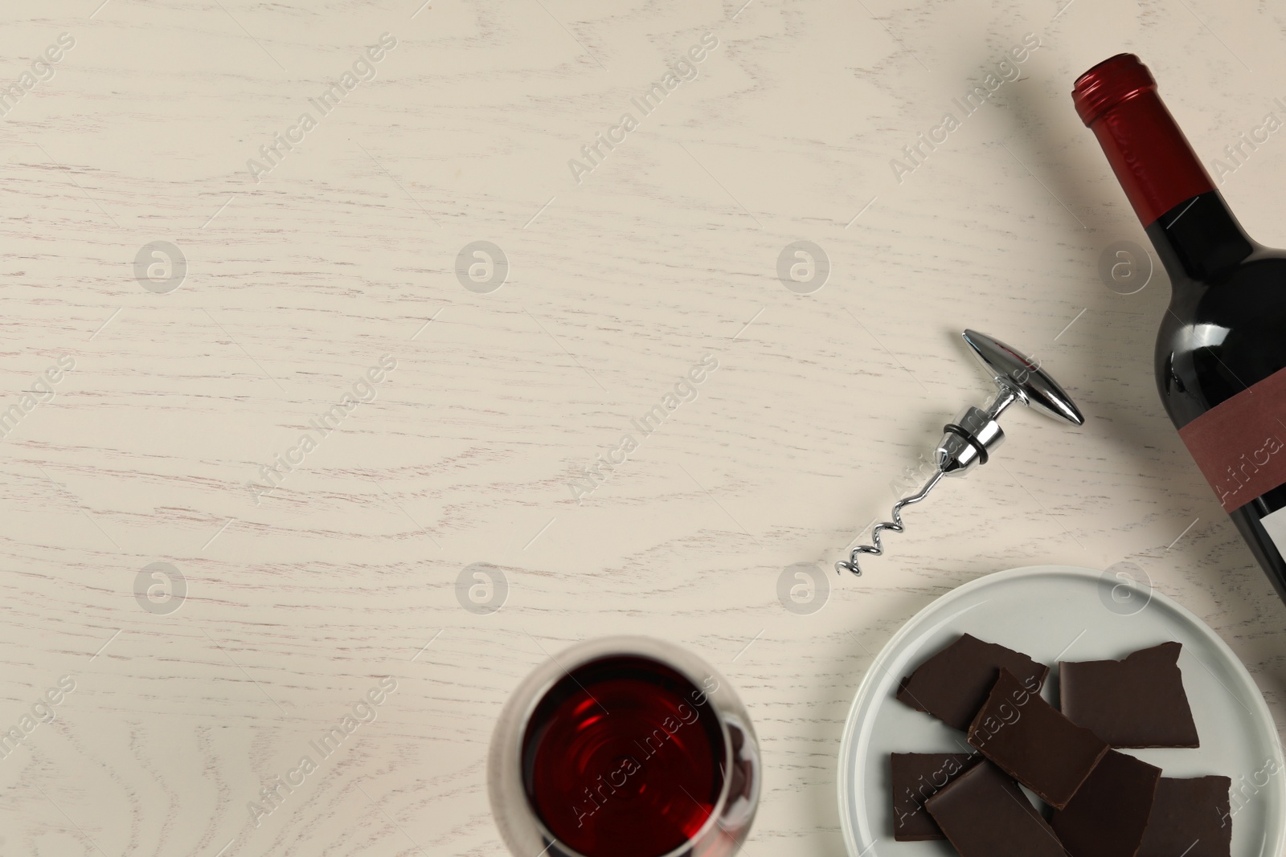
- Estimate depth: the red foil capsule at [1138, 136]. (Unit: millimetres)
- roughly 371 mm
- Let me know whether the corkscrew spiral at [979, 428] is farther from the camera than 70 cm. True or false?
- false
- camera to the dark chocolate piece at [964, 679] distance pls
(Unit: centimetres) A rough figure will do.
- roughly 42 cm
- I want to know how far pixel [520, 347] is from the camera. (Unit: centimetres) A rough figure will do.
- roughly 45 cm
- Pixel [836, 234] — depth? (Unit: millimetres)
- roughly 456 mm
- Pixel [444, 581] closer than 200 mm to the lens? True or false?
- false
